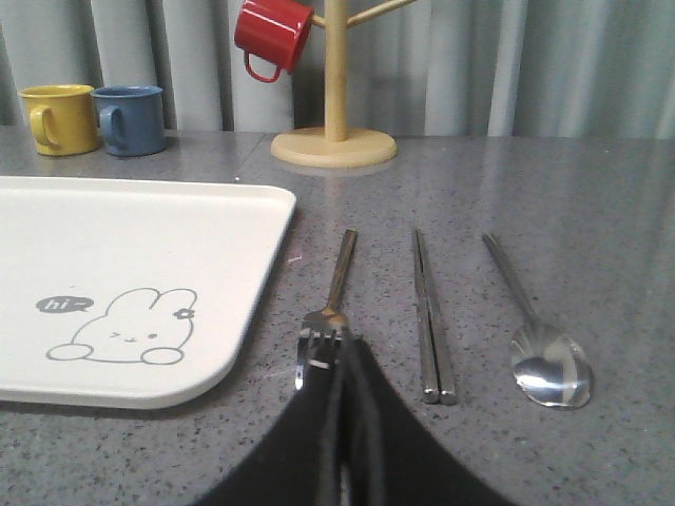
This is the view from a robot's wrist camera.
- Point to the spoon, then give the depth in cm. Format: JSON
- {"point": [533, 328], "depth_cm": 27.6}
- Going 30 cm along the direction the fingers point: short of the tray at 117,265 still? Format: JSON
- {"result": false}
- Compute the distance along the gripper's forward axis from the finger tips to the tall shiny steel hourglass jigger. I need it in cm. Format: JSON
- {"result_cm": null}
